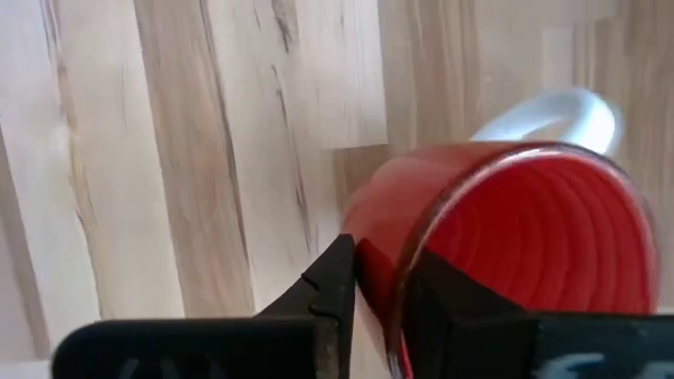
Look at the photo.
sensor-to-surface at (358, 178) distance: 19.6 centimeters.
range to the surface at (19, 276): 20.5 centimeters.
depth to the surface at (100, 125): 19.3 centimeters.
